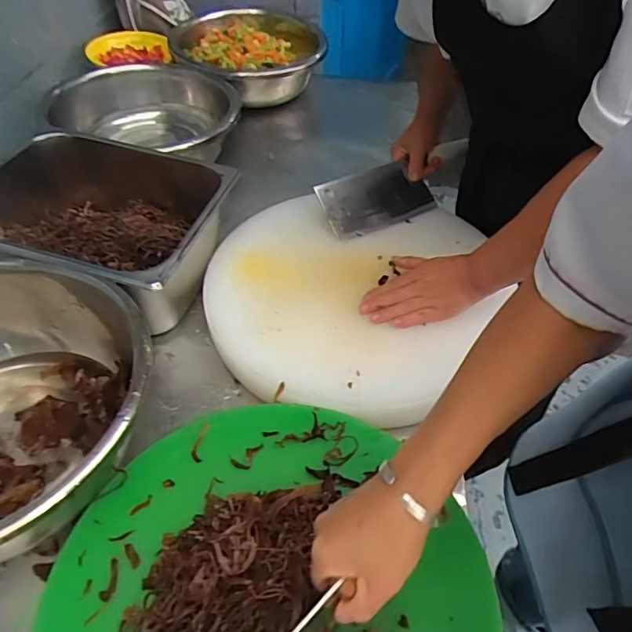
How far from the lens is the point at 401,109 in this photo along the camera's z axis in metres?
1.17

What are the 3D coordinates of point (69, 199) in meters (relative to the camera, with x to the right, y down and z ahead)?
(-0.402, -0.190, 0.806)

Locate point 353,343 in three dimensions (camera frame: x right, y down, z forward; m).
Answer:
(0.048, 0.035, 0.638)

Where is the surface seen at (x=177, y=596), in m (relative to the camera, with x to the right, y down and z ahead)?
(-0.116, 0.234, 0.413)

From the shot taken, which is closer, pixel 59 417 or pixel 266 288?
pixel 59 417

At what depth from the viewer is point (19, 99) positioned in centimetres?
94.3

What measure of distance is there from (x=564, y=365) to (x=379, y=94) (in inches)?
39.29

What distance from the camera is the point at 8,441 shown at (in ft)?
1.85

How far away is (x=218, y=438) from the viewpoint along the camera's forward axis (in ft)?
1.78

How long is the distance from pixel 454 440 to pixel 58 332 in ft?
1.69

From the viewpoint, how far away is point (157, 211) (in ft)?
2.63

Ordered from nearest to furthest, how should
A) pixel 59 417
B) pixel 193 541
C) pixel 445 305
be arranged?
1. pixel 193 541
2. pixel 59 417
3. pixel 445 305

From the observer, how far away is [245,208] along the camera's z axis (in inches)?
35.17

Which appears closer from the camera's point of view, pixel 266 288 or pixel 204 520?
pixel 204 520

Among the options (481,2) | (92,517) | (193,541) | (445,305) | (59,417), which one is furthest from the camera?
(445,305)

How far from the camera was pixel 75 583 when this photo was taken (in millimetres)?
434

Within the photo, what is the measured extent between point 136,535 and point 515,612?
63.4 centimetres

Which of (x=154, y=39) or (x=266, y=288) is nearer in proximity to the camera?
(x=266, y=288)

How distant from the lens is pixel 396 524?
0.33m

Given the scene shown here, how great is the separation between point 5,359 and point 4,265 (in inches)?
5.07

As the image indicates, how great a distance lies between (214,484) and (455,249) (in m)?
0.50

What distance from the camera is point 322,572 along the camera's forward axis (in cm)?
34.9

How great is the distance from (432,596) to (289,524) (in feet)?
0.46
